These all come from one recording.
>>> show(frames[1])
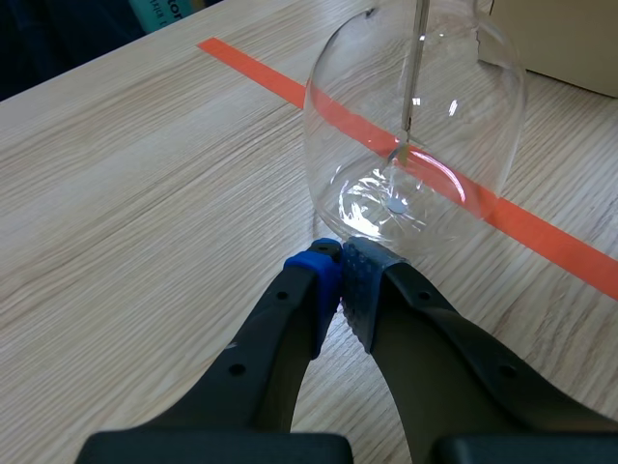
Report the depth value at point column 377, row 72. about 0.280 meters
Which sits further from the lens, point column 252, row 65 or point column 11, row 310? point column 252, row 65
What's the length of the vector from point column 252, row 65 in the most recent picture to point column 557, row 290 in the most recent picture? about 0.269 meters
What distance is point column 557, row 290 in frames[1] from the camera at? about 0.167 meters
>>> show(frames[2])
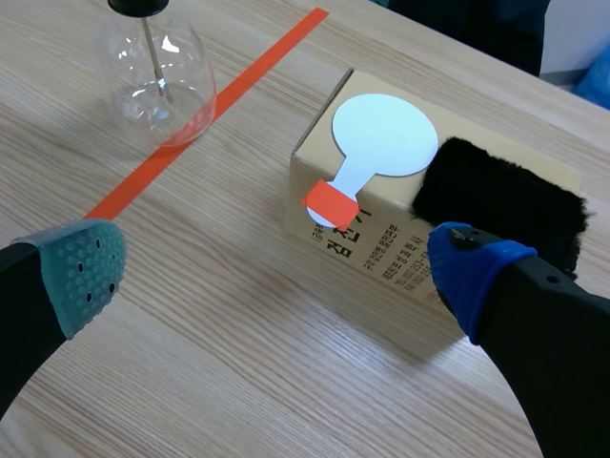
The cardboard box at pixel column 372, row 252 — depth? about 0.267 meters
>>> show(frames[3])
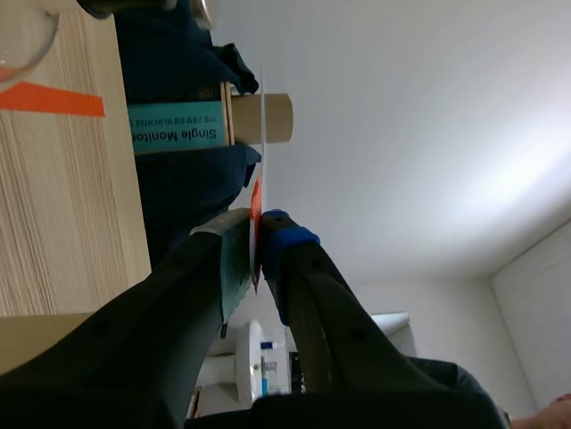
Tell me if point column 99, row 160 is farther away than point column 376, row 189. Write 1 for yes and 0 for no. 0
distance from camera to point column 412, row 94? about 1.032 meters
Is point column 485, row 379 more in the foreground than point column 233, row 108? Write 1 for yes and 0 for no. 0
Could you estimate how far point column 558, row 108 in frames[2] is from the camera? about 0.429 meters
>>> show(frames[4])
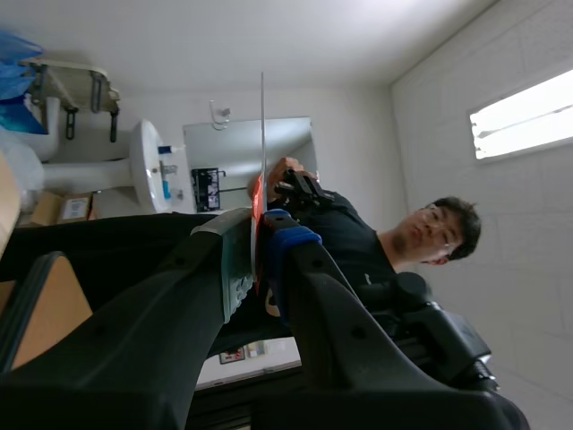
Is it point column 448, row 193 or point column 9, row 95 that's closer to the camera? point column 9, row 95
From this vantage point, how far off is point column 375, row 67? about 2.176 meters
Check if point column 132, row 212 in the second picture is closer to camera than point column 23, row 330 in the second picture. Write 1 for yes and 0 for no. 0
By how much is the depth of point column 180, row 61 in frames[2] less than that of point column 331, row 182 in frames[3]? 1.112 meters
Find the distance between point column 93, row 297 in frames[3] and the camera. about 0.310 meters
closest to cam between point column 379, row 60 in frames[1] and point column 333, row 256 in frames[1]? point column 333, row 256 in frames[1]
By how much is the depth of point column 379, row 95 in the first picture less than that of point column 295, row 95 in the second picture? 0.131 meters
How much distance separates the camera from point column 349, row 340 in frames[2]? about 0.280 meters
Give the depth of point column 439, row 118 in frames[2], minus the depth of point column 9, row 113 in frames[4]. -1.276 meters
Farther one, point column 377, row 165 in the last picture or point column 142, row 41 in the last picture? point column 377, row 165 in the last picture
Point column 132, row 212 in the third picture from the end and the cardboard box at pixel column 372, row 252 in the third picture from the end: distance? about 0.201 meters
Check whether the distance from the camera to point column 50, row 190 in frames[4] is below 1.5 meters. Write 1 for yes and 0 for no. 0
